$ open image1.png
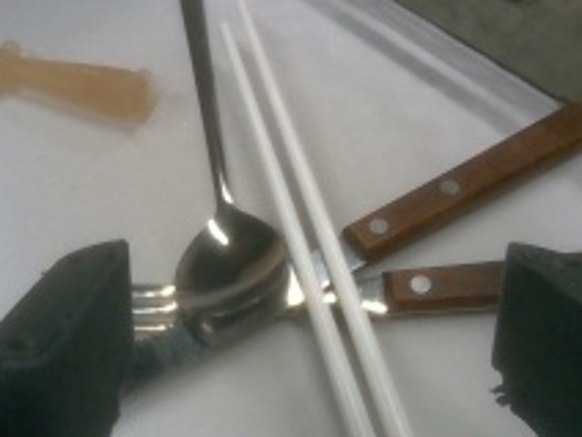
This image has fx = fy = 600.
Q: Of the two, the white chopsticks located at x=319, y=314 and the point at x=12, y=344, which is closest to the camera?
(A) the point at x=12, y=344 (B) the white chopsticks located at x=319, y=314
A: (A)
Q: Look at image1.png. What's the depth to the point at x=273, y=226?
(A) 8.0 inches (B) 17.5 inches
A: (A)
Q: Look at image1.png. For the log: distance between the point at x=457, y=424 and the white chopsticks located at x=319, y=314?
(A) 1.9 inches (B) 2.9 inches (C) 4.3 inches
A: (A)
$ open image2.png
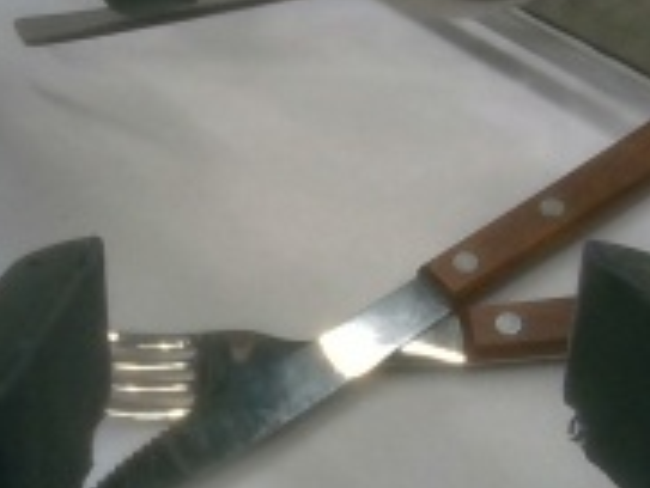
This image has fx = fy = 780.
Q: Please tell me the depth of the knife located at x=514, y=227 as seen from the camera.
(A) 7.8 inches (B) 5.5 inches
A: (A)
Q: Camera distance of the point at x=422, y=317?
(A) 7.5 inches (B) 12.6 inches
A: (A)
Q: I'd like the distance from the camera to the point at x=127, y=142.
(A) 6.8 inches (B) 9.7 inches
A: (B)
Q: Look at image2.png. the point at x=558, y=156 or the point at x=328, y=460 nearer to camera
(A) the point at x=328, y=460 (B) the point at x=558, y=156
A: (A)
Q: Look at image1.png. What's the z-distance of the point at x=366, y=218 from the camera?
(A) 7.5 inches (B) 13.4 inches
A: (A)
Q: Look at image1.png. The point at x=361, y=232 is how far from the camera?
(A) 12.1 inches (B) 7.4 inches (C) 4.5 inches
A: (B)
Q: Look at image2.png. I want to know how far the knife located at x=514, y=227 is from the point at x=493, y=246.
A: 0.3 inches
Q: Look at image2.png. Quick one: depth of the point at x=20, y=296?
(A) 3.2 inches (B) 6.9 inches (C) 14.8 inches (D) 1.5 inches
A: (A)
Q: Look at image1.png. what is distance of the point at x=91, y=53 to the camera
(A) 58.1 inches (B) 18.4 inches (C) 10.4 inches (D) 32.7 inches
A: (C)
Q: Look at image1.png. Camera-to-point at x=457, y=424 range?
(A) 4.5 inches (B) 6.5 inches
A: (B)
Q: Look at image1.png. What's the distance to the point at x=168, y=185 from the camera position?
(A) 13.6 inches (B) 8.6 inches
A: (B)
